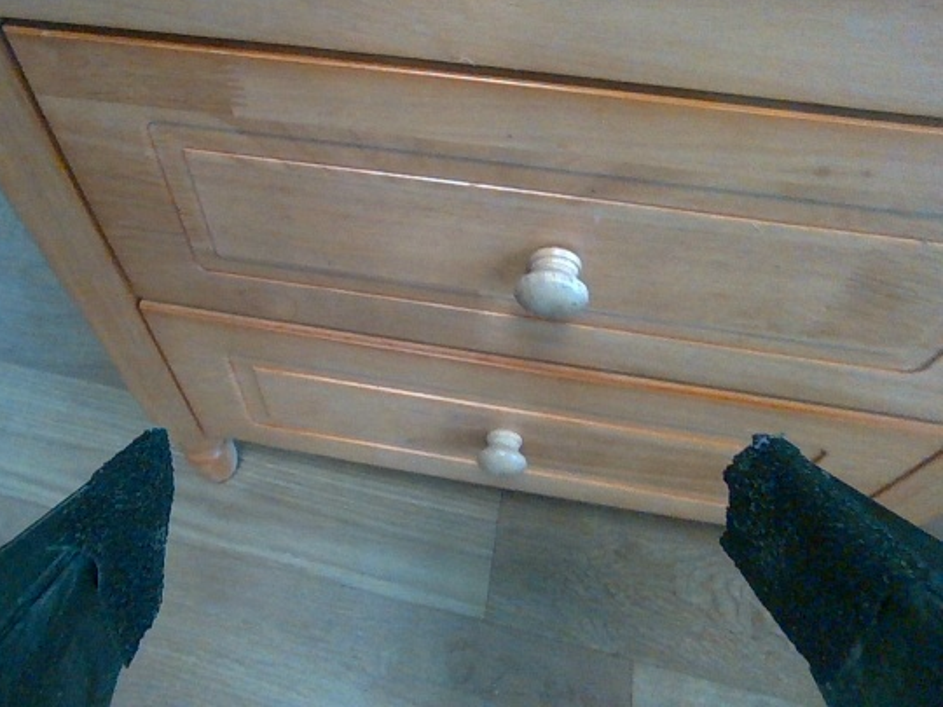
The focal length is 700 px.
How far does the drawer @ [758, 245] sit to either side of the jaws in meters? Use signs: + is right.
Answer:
+0.114
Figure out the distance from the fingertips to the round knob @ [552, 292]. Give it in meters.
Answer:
0.145
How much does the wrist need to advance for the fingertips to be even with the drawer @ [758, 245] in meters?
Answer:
0.129
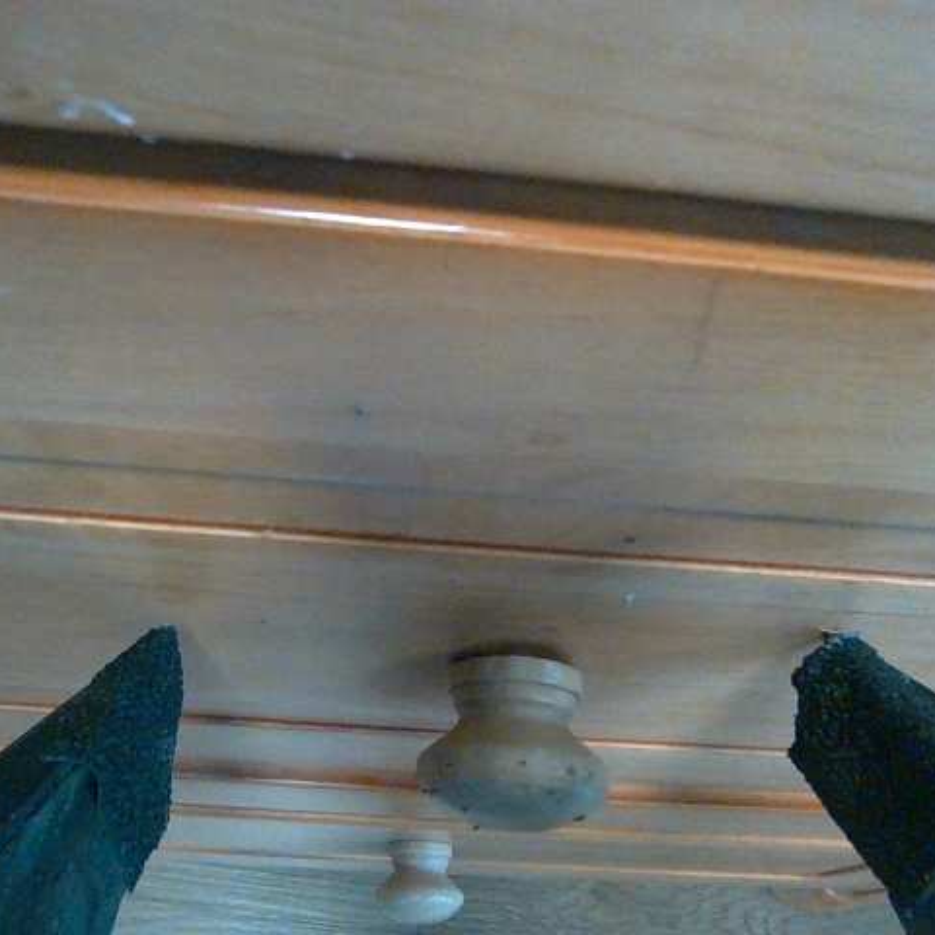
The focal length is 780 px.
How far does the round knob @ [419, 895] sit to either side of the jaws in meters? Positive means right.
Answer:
-0.008
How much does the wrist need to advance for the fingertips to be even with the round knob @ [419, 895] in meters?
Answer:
0.055
